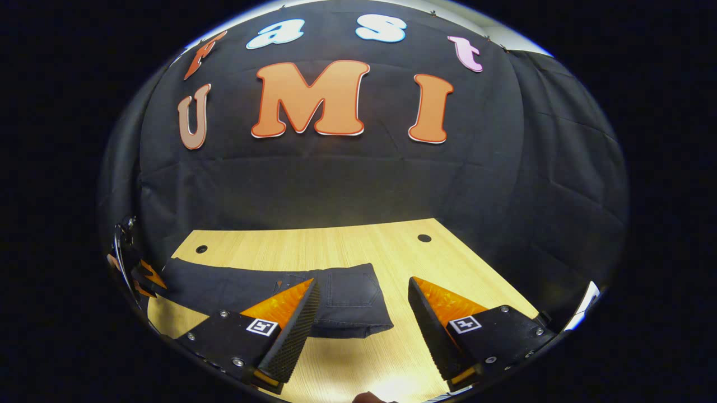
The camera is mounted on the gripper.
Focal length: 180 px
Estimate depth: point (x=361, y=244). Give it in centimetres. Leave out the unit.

58.1

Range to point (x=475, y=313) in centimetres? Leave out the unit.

7.4

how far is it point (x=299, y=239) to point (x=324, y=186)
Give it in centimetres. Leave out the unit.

23.2

